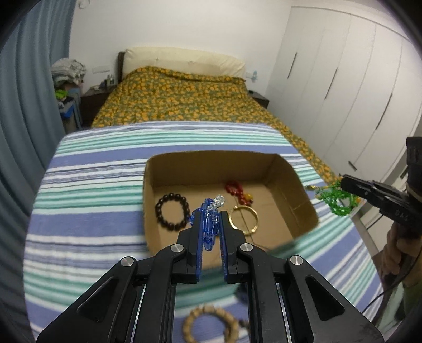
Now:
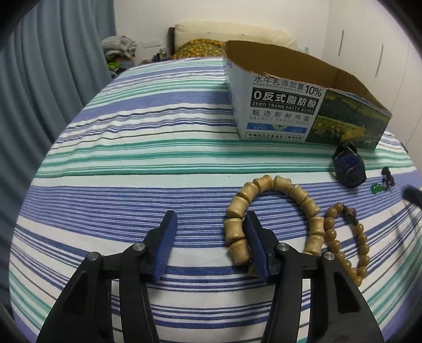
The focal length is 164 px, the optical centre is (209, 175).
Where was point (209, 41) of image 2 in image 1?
[156, 69]
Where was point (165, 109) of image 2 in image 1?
[105, 243]
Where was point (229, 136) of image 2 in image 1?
hidden
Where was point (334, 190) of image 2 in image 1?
[236, 308]
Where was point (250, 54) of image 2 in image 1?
[176, 165]
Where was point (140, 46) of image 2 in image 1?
[90, 71]
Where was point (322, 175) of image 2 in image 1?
[227, 299]
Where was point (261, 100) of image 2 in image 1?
hidden
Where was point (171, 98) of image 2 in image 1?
[107, 224]
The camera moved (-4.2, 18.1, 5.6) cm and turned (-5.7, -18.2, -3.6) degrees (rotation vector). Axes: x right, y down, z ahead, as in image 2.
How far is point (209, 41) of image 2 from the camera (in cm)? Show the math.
In image 1: (156, 69)
Lens distortion: too large to triangulate
Estimated depth ≈ 146.2 cm
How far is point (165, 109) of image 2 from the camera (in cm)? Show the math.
In image 1: (105, 243)
Lens distortion: too large to triangulate
Estimated depth ≈ 22.3 cm
